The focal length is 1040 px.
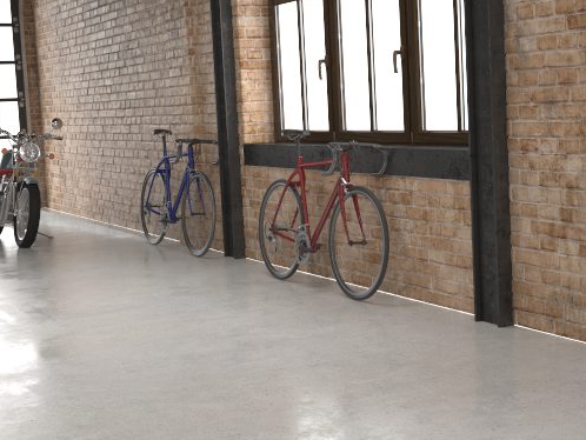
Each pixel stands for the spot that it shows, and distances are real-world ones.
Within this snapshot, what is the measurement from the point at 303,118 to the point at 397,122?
1.31 metres

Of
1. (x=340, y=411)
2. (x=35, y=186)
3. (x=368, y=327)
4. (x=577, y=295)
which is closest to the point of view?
(x=340, y=411)

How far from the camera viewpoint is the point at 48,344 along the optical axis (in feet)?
18.5

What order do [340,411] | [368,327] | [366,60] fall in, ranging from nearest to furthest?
[340,411] → [368,327] → [366,60]

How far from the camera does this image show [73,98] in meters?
12.4

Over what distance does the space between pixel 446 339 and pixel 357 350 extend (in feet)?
1.53

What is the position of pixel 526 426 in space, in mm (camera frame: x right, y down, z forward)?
(846, 750, 3727)

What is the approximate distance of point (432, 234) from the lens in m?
6.00

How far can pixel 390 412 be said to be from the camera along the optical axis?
4.02 metres

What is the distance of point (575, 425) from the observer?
3700mm

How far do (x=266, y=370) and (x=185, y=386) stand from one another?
1.30 feet

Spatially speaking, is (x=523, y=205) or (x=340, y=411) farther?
(x=523, y=205)

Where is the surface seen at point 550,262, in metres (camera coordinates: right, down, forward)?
(1.27, 0.21, 5.08)

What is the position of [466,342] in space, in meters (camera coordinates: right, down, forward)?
(0.85, 0.60, 5.07)

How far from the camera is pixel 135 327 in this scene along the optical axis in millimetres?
5934

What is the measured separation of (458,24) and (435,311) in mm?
1679

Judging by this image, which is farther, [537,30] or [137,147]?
[137,147]

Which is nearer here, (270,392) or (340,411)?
(340,411)

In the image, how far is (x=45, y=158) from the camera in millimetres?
13889

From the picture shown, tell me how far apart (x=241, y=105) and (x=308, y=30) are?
2.96 feet

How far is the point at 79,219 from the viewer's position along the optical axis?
1230cm

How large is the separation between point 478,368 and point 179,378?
134 cm

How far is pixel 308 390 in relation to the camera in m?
4.41
